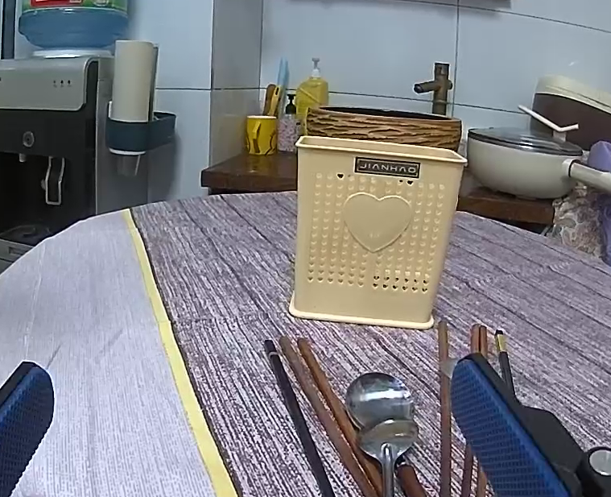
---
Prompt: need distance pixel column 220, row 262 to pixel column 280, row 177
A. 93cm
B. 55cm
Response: B. 55cm

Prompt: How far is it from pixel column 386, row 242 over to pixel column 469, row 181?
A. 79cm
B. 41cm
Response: A. 79cm

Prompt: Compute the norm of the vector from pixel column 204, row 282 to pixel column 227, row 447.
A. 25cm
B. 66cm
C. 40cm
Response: A. 25cm

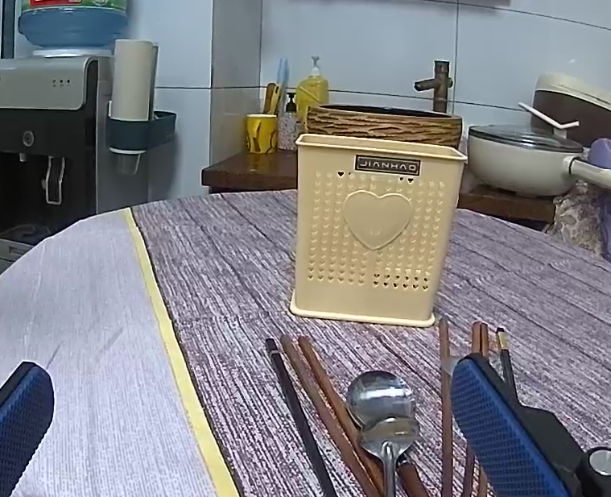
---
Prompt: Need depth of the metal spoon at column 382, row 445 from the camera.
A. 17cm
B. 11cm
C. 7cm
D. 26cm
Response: D. 26cm

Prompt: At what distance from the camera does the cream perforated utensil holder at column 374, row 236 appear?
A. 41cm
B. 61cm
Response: A. 41cm

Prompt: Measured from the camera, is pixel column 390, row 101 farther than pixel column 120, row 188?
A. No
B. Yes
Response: B. Yes

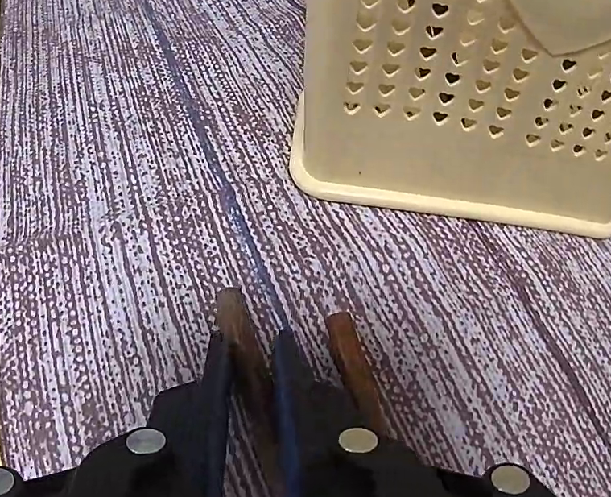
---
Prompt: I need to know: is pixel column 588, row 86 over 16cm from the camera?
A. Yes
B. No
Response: B. No

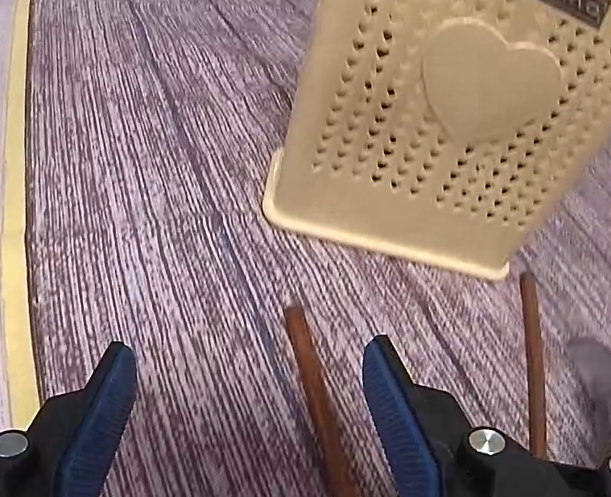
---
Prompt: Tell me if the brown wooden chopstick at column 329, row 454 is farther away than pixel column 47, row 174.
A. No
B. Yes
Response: A. No

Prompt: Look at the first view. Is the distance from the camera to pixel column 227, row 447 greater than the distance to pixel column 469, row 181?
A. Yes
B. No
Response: B. No

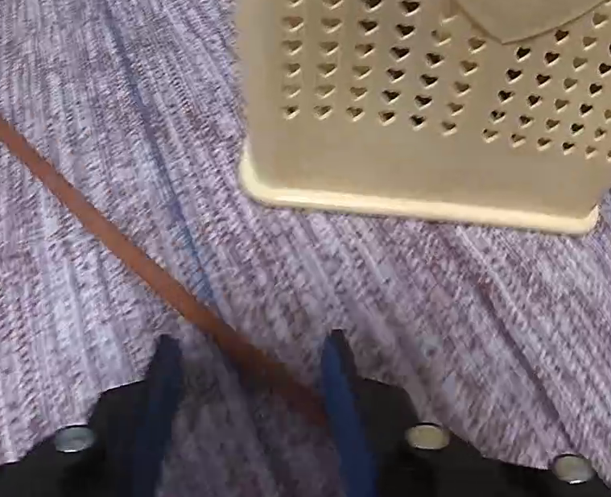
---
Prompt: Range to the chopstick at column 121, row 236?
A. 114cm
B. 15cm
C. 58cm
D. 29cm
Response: B. 15cm

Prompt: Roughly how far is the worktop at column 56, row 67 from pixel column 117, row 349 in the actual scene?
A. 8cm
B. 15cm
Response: B. 15cm

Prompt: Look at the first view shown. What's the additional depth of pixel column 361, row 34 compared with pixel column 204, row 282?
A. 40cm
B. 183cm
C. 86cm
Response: C. 86cm

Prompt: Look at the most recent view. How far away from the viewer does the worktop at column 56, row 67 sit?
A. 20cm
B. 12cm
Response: A. 20cm

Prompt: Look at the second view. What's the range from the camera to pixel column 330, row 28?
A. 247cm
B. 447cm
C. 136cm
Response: C. 136cm

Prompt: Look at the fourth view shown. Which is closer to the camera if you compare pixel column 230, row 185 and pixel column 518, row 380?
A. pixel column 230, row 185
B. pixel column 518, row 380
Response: B. pixel column 518, row 380

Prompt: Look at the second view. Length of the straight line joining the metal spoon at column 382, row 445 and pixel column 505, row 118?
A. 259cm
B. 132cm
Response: B. 132cm

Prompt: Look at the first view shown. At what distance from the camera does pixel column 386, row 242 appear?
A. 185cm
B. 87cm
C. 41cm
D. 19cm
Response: C. 41cm

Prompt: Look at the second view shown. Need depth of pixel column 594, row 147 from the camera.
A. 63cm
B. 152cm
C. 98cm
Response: C. 98cm

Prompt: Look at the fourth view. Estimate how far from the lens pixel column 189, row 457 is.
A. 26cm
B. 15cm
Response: B. 15cm

